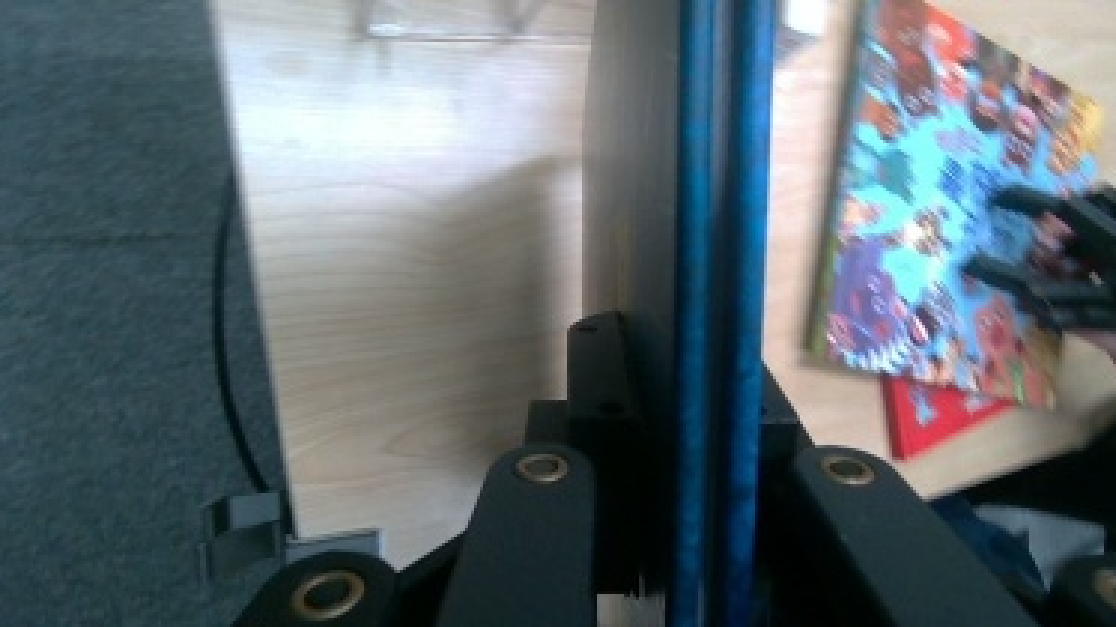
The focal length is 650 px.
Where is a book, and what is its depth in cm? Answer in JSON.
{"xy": [968, 123], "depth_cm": 46.9}
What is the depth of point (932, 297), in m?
0.465
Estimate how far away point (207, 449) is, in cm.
86.0
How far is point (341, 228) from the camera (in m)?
0.315
